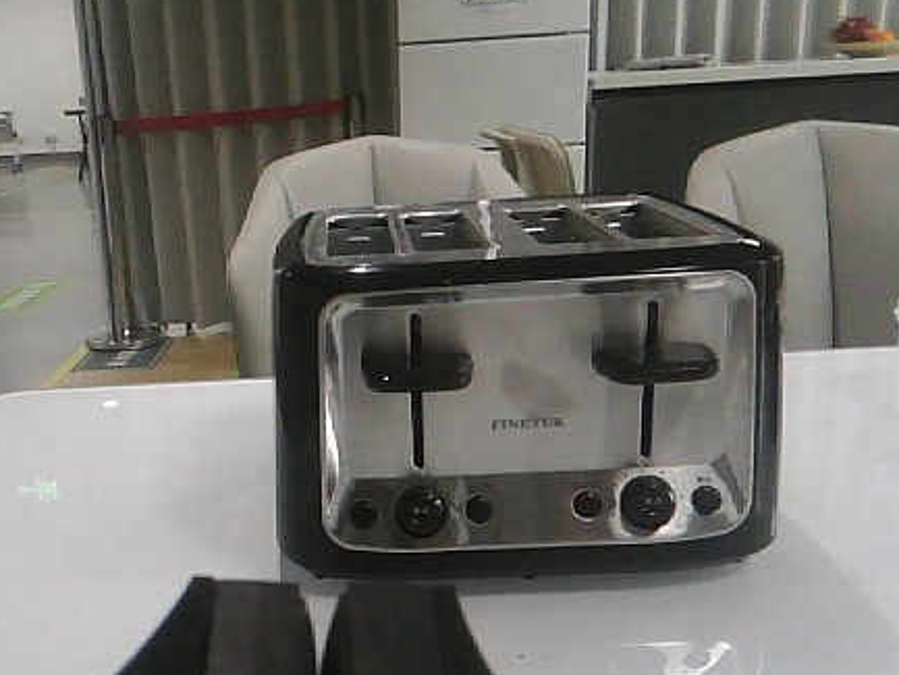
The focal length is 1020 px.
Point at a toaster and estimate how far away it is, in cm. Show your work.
Pixel: (526, 387)
Endpoints: (276, 393), (778, 379)
Apparent size = √((778 − 276)² + (393 − 379)²) = 502 px
Actual size ≈ 24.9 cm
Distance = focal length × actual size ÷ apparent size = 1020 × 24.9 ÷ 502 = 50.6 cm
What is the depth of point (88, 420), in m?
0.86
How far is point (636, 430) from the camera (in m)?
0.52
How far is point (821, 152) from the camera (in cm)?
141.1
